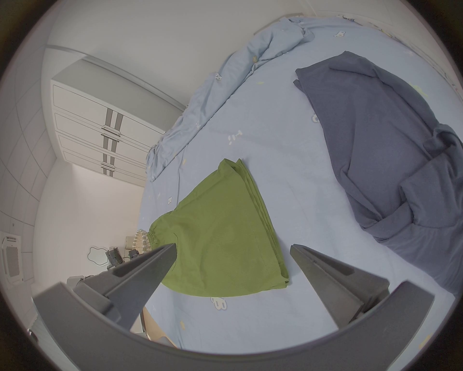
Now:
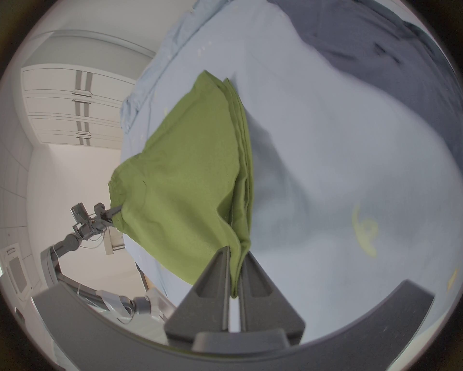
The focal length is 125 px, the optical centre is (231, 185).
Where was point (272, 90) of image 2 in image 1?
[302, 234]
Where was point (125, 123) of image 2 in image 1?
[151, 173]
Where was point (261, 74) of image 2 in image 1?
[294, 211]
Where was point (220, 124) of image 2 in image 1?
[258, 255]
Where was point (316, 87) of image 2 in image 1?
[337, 241]
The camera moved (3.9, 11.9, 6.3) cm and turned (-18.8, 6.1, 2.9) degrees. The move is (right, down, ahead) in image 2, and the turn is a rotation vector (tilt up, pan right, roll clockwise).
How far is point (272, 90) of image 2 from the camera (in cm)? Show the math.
In image 1: (302, 234)
Lens distortion: too large to triangulate
Estimated depth ~ 11.9 cm
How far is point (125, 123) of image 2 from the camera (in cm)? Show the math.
In image 1: (151, 173)
Lens distortion: too large to triangulate
Estimated depth ~ 68.9 cm
